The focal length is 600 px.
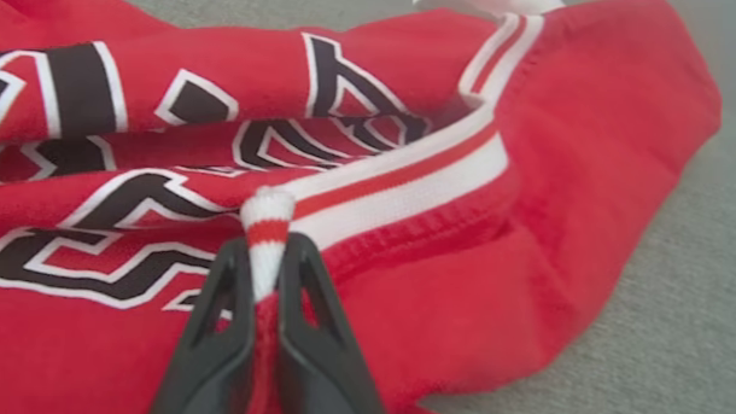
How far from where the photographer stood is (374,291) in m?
0.13

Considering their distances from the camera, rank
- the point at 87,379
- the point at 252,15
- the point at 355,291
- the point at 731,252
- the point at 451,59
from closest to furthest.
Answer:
the point at 87,379
the point at 355,291
the point at 451,59
the point at 731,252
the point at 252,15

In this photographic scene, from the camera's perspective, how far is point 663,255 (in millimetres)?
194

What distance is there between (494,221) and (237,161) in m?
0.07

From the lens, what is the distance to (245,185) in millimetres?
127

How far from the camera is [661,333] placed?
17.2 centimetres

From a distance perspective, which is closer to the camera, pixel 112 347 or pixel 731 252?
pixel 112 347

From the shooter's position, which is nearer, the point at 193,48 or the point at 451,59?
the point at 193,48

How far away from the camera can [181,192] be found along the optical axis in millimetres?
122

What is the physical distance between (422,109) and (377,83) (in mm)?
16

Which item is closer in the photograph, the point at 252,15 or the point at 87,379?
the point at 87,379

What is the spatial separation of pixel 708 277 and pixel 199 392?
0.17 metres

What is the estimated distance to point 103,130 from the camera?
12.6 cm

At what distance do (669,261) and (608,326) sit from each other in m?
0.04

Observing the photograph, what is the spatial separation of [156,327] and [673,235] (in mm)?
162

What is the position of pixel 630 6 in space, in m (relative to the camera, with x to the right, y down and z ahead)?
(0.084, -0.065, 0.210)

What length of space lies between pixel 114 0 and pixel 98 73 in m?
0.08

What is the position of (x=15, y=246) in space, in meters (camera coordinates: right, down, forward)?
(-0.078, 0.009, 0.121)

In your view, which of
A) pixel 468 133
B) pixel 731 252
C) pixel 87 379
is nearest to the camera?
pixel 87 379

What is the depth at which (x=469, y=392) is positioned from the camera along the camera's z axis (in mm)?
133

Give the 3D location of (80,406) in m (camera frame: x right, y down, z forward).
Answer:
(-0.054, 0.038, 0.105)

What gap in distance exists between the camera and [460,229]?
144 mm

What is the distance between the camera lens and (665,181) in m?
0.20
